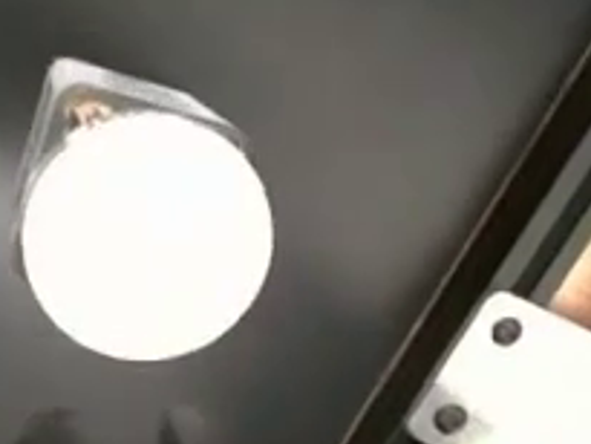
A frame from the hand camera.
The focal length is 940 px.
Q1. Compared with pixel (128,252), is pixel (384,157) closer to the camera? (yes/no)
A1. no

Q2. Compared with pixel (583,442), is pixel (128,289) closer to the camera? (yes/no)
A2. yes

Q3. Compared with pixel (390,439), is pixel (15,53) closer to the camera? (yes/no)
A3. yes

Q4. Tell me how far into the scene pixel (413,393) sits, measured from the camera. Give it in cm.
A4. 29.6

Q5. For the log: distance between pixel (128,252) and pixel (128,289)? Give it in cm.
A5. 0.7

